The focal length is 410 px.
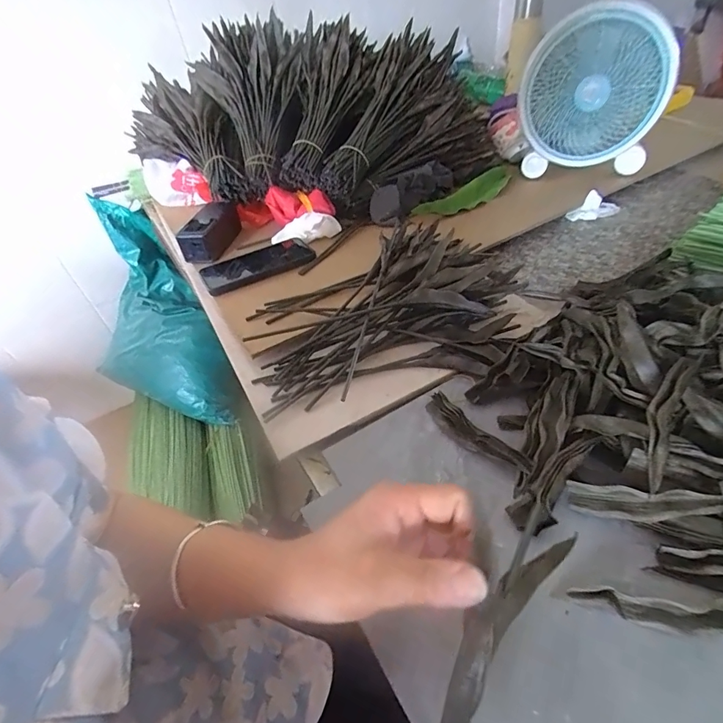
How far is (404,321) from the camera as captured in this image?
1.569ft

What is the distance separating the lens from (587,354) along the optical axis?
1.193 ft

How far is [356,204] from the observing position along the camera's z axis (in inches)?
27.28

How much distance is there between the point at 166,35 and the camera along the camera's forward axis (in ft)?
3.282

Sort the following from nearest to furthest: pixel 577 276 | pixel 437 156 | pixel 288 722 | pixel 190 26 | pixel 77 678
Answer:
pixel 77 678
pixel 288 722
pixel 577 276
pixel 437 156
pixel 190 26

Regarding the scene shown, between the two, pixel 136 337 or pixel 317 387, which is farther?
pixel 136 337

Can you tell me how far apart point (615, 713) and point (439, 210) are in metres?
0.615

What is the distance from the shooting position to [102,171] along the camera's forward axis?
3.742ft

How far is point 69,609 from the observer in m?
0.209

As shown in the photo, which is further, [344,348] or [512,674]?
[344,348]

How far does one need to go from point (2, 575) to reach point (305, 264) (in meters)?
0.485

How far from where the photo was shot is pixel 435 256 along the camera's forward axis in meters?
0.496

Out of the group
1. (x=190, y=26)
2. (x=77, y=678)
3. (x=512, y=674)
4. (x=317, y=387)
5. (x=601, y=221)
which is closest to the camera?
(x=77, y=678)

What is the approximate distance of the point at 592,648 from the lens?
0.861 feet

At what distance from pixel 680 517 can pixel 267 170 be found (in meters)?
0.721

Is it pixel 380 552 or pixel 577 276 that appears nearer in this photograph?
pixel 380 552

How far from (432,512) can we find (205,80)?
85.2 centimetres

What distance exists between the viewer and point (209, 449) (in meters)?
1.123

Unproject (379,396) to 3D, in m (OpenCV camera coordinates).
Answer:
(0.019, 0.037, 0.428)

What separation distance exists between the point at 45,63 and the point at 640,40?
133.3cm

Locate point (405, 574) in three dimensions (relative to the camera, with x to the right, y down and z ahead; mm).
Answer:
(23, 110, 213)

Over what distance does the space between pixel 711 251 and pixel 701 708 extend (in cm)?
50.3

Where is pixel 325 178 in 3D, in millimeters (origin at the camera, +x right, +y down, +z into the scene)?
(-59, -300, 676)
